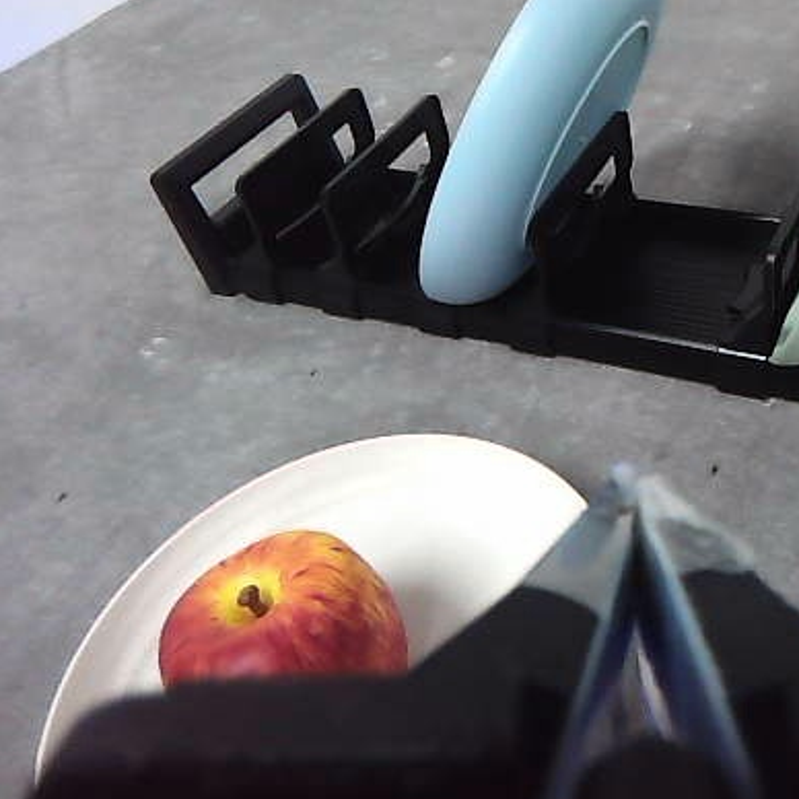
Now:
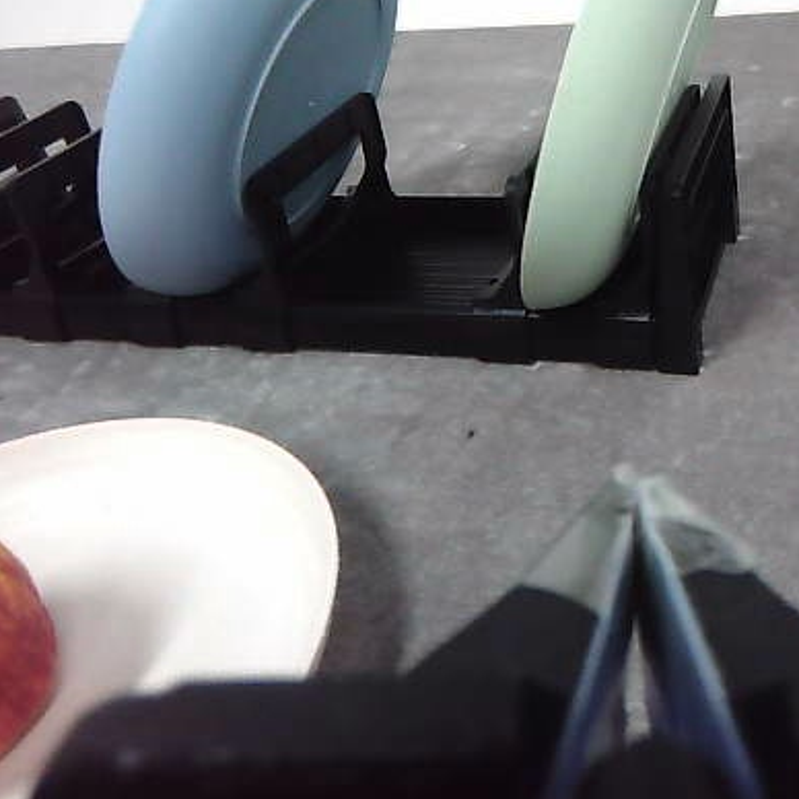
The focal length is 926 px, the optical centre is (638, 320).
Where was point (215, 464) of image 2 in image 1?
[511, 485]
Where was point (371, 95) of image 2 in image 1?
[625, 112]
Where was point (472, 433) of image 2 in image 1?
[715, 469]
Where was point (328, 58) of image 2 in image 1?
[601, 101]
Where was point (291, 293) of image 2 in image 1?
[555, 307]
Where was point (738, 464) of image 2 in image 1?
out of view
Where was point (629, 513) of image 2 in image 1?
on the gripper
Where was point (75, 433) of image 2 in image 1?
[397, 440]
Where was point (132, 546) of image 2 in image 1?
[448, 547]
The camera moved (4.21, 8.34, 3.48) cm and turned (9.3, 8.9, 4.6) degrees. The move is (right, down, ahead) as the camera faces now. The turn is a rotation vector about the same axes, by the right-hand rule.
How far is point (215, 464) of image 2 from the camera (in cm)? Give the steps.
Same point in image 1: (511, 485)
Lens distortion: small
With the camera's turn undone = (511, 485) rotated by (-9.3, -8.9, -4.6) degrees = (372, 672)
Parallax in y = 672 - 464 = 208 px
Pixels from centre = 672 - 320 = 352 px
Depth = (focal length * move down - pixels from centre * move ahead) / parallax = (926 * 8.34 - 352 * 3.48) / 208 = (7722.84 - 1224.96) / 208 = 6497.88 / 208 = 31.2 cm
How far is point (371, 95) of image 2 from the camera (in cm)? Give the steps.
Same point in image 1: (625, 112)
Lens distortion: small
With the camera's turn undone = (625, 112) rotated by (-9.3, -8.9, -4.6) degrees = (471, 271)
Parallax in y = 271 - 95 = 176 px
Pixels from centre = 271 - 320 = -49 px
Depth = (focal length * move down - pixels from centre * move ahead) / parallax = (926 * 8.34 - (-49) * 3.48) / 176 = (7722.84 - (-170.52)) / 176 = 7893.36 / 176 = 44.8 cm
